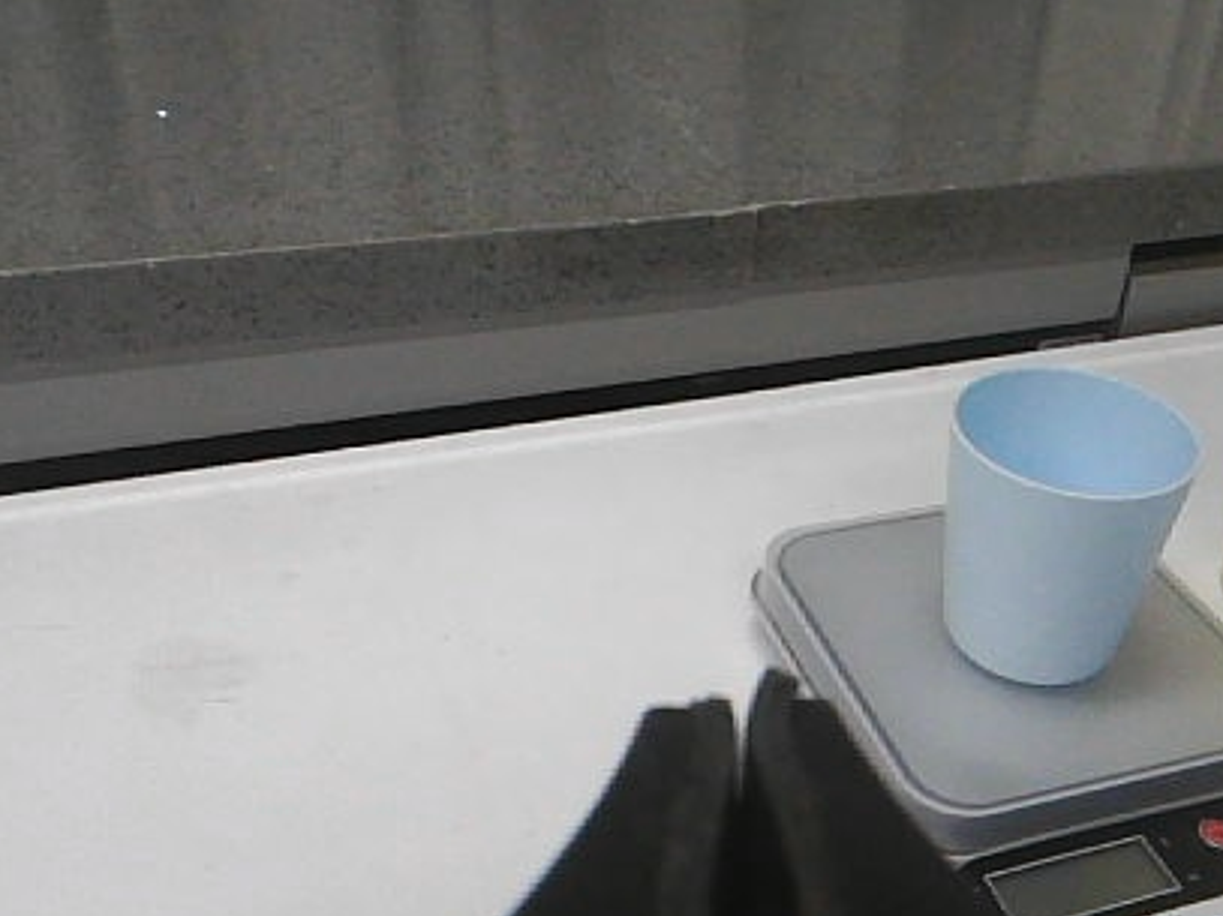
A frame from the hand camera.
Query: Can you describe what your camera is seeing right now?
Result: I see a white work surface with a light blue cup standing on a grey digital scale at the right. The dark tips of my gripper reach in from the bottom, and a speckled grey ledge runs along the back.
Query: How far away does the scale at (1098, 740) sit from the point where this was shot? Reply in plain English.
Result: The camera sees the scale at (1098, 740) at a depth of 45.8 cm.
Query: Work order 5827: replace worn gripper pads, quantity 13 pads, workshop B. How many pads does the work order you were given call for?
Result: The work order calls for 13 pads.
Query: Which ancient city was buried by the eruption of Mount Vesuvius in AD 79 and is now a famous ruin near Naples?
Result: Pompeii
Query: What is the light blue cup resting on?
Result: The cup is resting on the grey platform of a digital scale.
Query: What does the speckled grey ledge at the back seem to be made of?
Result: Stone or a stone-like material
